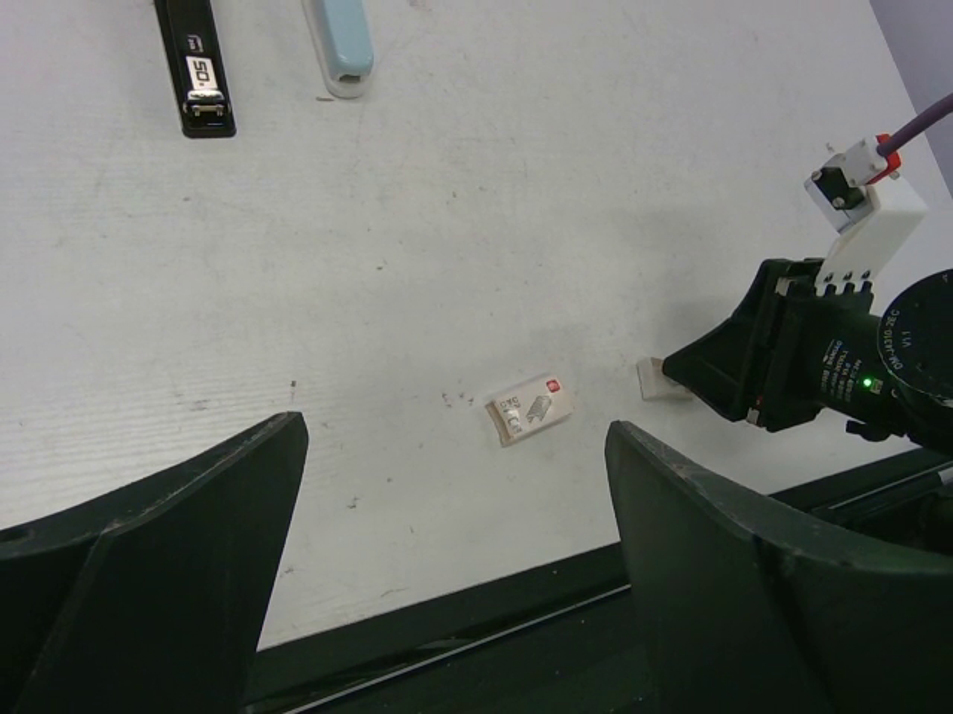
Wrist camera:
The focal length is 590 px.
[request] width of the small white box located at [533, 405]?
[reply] around 0.032 metres
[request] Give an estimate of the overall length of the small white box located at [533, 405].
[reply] around 0.054 metres
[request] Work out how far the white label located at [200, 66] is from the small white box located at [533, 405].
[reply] around 0.293 metres
